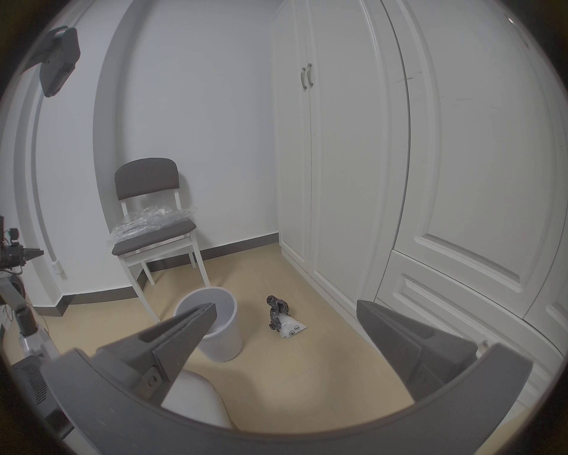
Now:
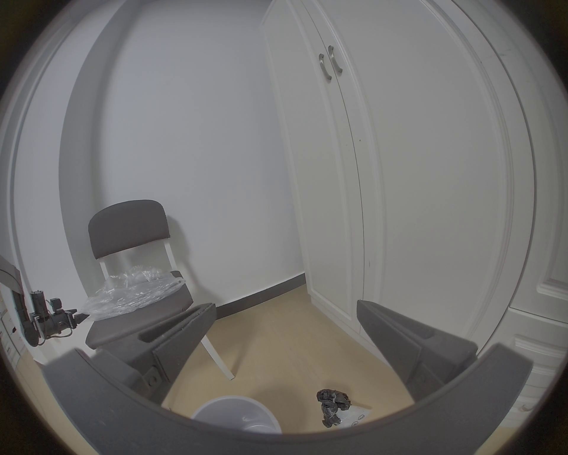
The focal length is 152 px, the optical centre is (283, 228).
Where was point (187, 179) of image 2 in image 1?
[196, 145]
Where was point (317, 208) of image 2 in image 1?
[289, 177]
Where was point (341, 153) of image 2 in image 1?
[304, 142]
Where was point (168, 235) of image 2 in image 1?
[178, 187]
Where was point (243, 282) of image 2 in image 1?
[231, 231]
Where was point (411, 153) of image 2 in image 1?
[337, 147]
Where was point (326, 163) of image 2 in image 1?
[296, 147]
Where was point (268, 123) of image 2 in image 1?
[266, 106]
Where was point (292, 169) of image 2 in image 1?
[277, 147]
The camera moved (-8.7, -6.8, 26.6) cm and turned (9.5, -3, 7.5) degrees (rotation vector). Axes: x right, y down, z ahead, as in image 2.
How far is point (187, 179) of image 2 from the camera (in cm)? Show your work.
Same point in image 1: (196, 145)
Lens distortion: too large to triangulate
Depth ≈ 70.2 cm
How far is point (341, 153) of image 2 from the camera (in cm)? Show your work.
Same point in image 1: (304, 142)
Lens distortion: too large to triangulate
Depth ≈ 40.7 cm
